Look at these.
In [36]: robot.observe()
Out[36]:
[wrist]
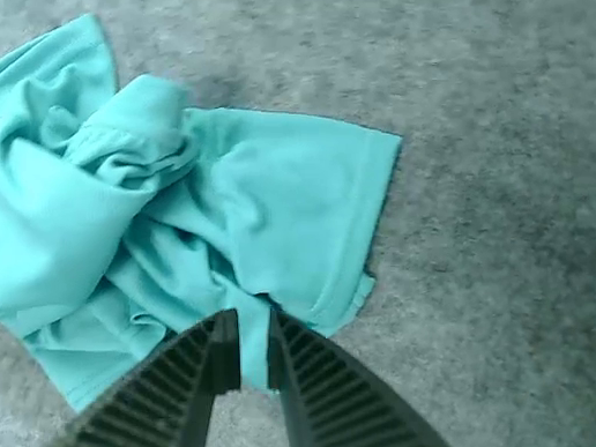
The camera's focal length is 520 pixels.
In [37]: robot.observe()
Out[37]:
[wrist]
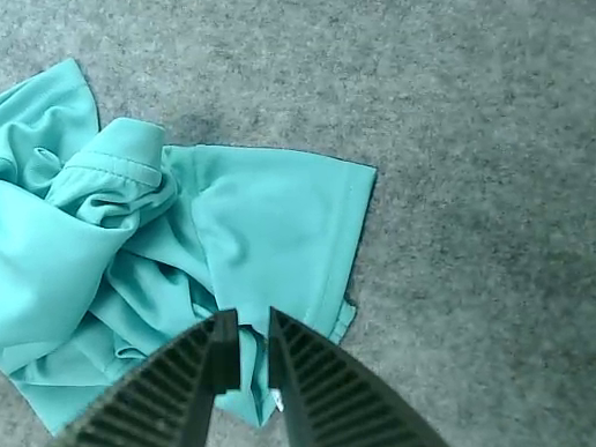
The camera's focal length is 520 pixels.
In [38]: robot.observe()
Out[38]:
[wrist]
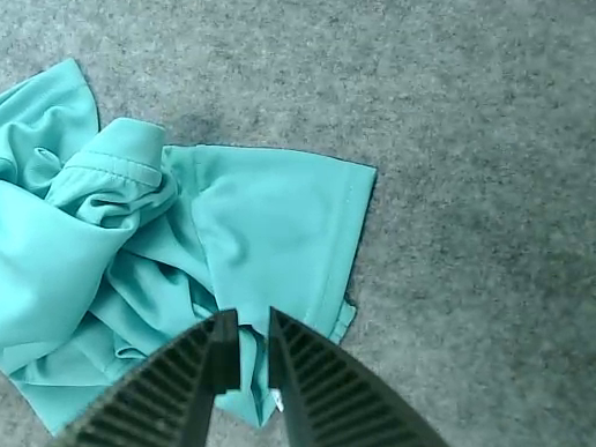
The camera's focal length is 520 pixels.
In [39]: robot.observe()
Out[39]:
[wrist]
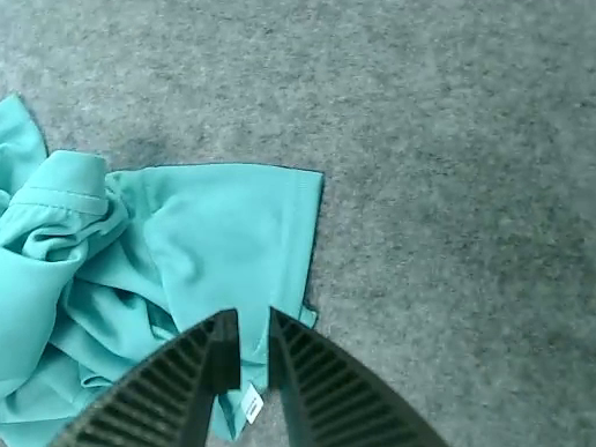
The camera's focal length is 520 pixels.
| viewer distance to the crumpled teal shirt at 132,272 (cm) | 26.0 |
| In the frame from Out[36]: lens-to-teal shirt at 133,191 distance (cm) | 21.7 |
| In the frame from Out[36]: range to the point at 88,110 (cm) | 28.7 |
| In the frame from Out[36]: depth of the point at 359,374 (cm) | 10.4 |
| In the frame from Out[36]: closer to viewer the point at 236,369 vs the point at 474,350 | point at 236,369 |
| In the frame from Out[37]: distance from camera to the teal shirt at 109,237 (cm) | 22.0 |
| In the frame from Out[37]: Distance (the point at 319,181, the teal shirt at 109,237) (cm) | 11.6 |
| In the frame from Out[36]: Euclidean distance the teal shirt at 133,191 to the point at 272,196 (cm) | 7.7 |
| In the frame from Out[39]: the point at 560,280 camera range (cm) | 27.8 |
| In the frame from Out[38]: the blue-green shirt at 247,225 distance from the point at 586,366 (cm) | 18.7 |
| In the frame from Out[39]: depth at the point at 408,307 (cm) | 28.0 |
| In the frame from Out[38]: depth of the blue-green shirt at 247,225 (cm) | 27.5 |
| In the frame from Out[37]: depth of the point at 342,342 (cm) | 27.9 |
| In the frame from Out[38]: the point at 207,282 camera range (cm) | 25.4 |
